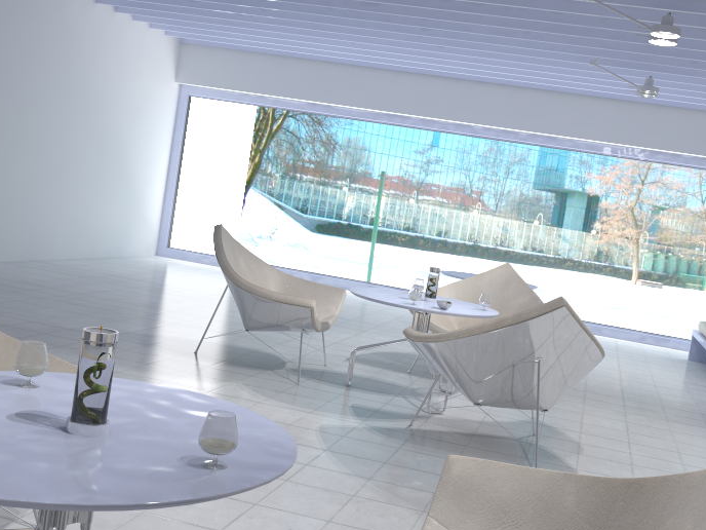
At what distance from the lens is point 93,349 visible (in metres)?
1.64

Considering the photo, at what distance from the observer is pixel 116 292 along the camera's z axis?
730 centimetres

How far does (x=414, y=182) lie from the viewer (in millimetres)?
11621

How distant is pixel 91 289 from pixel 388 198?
5208 mm

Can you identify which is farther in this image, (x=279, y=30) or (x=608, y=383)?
(x=279, y=30)

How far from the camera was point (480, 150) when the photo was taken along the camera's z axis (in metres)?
11.4

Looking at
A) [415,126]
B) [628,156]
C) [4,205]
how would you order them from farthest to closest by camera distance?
[415,126]
[628,156]
[4,205]

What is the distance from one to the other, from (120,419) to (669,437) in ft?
12.7

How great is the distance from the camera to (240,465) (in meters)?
1.60

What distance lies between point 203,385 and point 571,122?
6042mm

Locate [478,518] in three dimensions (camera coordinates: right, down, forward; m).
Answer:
(0.28, 0.56, 2.00)

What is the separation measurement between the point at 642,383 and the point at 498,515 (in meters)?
5.01

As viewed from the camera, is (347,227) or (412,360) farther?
(347,227)

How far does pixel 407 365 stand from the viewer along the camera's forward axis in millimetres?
5961

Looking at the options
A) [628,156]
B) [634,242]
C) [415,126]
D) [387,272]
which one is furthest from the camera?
[387,272]

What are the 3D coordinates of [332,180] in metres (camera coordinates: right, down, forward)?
(-0.26, -1.10, 11.91)

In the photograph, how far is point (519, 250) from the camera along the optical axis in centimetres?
1128

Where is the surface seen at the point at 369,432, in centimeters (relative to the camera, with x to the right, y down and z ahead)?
(8, 75, 408)

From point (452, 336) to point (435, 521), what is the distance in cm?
189

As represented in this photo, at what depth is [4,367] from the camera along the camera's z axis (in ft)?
8.21

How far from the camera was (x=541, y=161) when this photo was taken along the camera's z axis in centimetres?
1118

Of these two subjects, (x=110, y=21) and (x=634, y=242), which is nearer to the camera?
(x=110, y=21)

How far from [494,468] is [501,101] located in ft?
25.8
